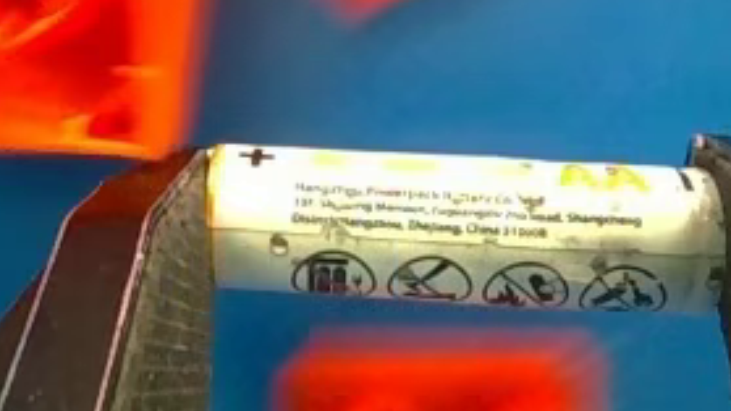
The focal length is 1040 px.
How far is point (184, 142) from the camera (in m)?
0.12
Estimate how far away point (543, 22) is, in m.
0.12
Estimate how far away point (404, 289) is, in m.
0.10
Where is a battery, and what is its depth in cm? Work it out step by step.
Position in the image: (514, 234)
Edges: (210, 218), (725, 243)
Size in pixels = √((725 − 210)² + (243 − 218)²) = 516 px
Physical size ≈ 4.8 cm
Depth = focal length × physical size / size in pixels = 1040 × 4.8 / 516 = 9.7 cm
